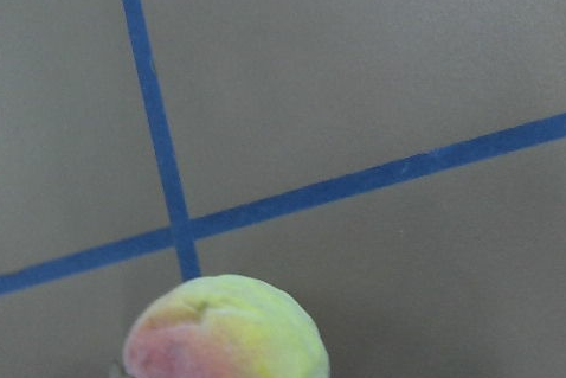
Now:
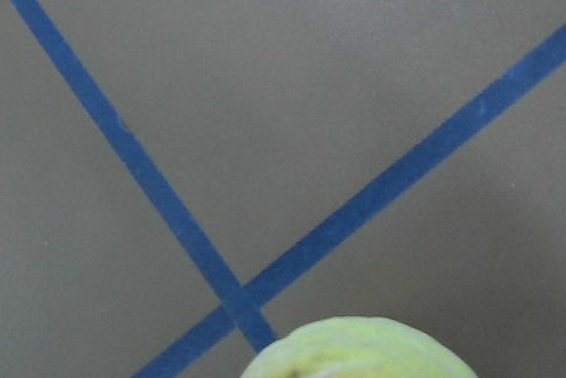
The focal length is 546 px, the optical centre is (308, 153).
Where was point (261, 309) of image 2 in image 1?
[195, 241]
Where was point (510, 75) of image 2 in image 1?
[435, 154]
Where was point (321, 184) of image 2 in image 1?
[272, 172]
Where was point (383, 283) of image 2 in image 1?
[284, 259]
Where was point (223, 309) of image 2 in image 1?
[169, 230]
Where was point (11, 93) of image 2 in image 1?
[81, 5]
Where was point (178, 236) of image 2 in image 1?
[159, 164]
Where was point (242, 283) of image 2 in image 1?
[189, 217]
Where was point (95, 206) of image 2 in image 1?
[109, 117]
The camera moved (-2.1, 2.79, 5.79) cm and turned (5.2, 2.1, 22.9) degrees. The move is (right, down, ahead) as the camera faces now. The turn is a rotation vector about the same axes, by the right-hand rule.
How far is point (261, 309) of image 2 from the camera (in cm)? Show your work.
Same point in image 1: (195, 241)
Lens distortion: small
With the camera's turn undone = (195, 241) rotated by (-5.2, -2.1, -22.9) degrees = (226, 335)
Shift in x = 226 − 261 = -35 px
Pixels from centre = 226 − 308 = -82 px
Depth = (focal length × move right − pixels from centre × move ahead) / shift = (546 × (-2.1) − (-82) × 5.79) / (-35) = (-1146.6 − (-474.78)) / (-35) = -671.82 / (-35) = 19.2 cm
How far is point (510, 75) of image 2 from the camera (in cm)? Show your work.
Same point in image 1: (435, 154)
Lens distortion: small
With the camera's turn undone = (435, 154) rotated by (-5.2, -2.1, -22.9) degrees = (415, 157)
Shift in x = 415 − 510 = -95 px
Pixels from centre = 415 − 308 = 107 px
Depth = (focal length × move right − pixels from centre × move ahead) / shift = (546 × (-2.1) − 107 × 5.79) / (-95) = (-1146.6 − 619.53) / (-95) = -1766.13 / (-95) = 18.6 cm
